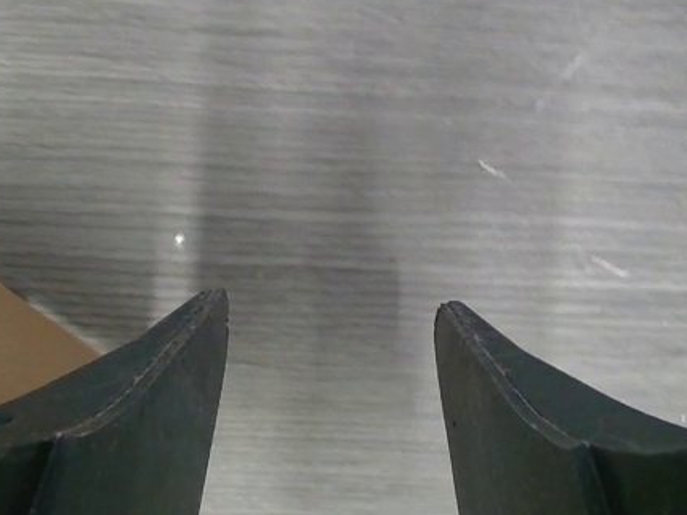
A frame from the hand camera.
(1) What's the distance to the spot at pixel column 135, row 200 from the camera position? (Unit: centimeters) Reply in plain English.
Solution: Looking through the camera, the spot at pixel column 135, row 200 is about 18.5 centimeters away.
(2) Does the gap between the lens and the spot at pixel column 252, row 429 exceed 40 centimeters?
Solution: no
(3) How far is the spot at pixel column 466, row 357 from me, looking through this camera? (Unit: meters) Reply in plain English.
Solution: The z-distance from the camera to the spot at pixel column 466, row 357 is 0.114 meters.
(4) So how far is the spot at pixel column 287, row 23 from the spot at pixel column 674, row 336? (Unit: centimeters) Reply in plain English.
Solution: The real-world distance between the spot at pixel column 287, row 23 and the spot at pixel column 674, row 336 is approximately 15.2 centimeters.
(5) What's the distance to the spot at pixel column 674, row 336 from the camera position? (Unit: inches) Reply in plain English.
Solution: The depth of the spot at pixel column 674, row 336 is 7.6 inches.
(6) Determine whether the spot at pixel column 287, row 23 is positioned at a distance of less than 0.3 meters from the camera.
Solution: yes
